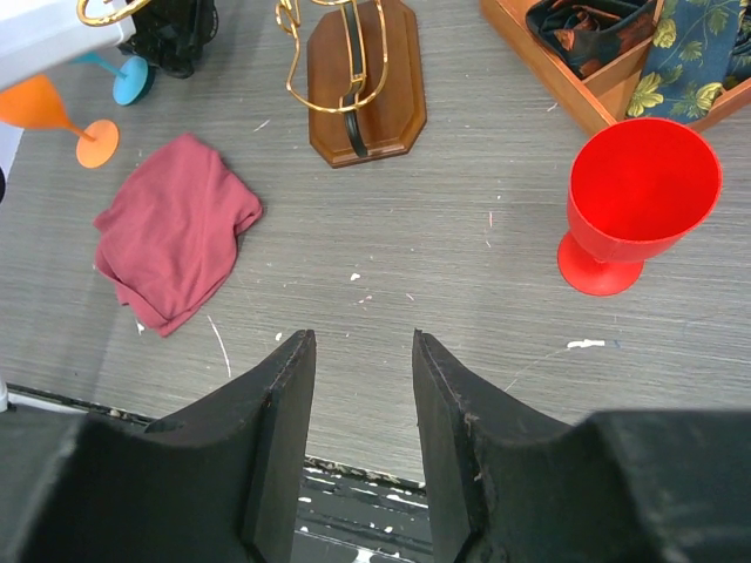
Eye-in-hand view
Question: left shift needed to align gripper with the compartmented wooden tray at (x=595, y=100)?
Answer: No

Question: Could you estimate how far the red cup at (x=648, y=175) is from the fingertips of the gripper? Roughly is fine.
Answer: Approx. 29 cm

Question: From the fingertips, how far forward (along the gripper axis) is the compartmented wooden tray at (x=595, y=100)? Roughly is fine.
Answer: Approx. 32 cm

